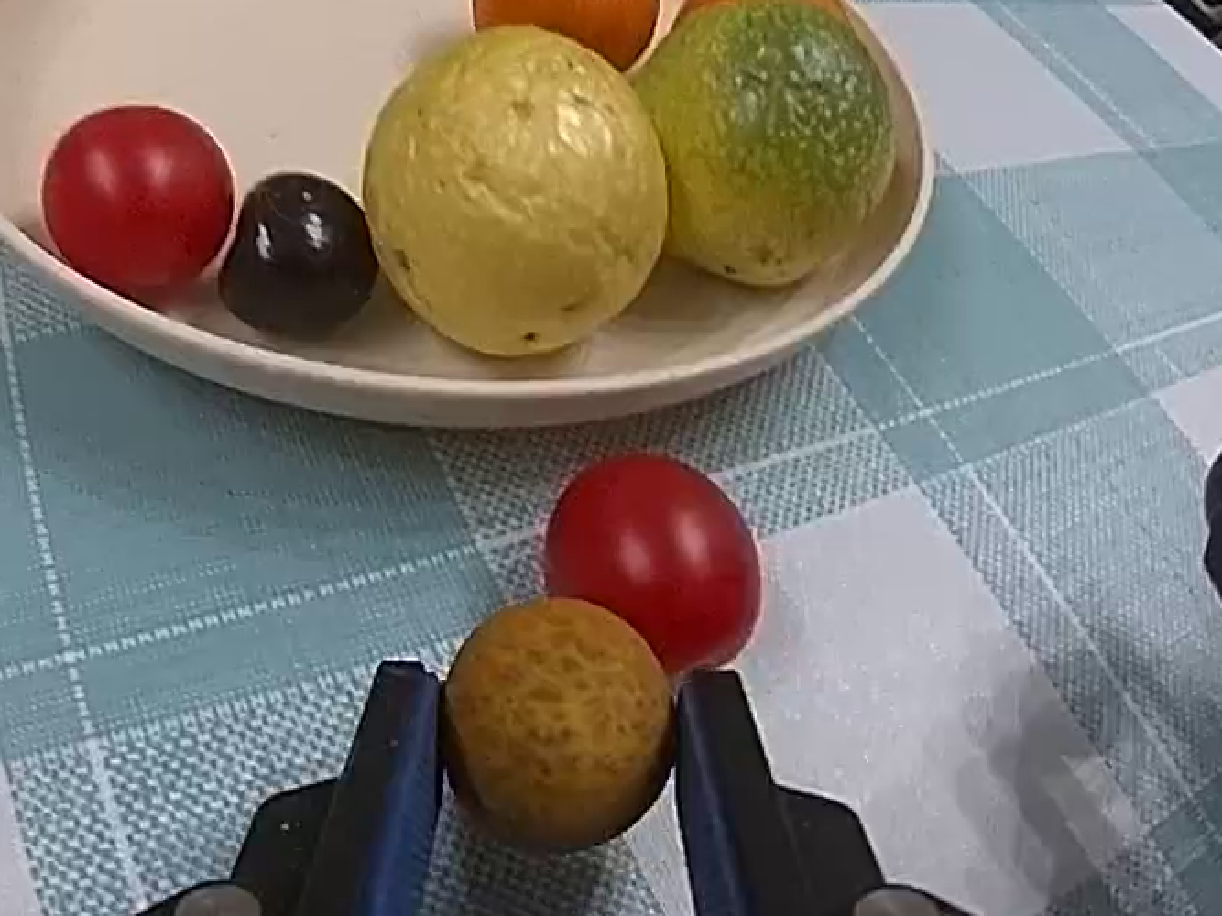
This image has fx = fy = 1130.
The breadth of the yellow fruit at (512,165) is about 4.5 centimeters.
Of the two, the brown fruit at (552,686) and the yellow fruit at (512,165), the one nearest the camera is the brown fruit.
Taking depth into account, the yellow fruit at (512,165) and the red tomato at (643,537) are 5.3 centimeters apart.
